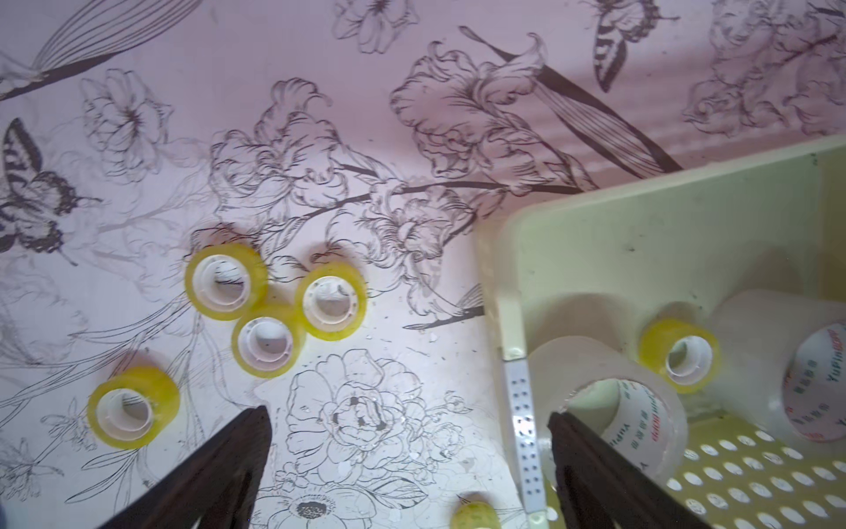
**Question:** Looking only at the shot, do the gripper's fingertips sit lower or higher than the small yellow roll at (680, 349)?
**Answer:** Lower.

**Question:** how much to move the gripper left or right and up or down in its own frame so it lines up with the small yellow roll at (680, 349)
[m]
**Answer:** 0.209 metres right, 0.073 metres down.

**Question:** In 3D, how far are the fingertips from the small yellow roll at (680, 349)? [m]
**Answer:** 0.248 metres.

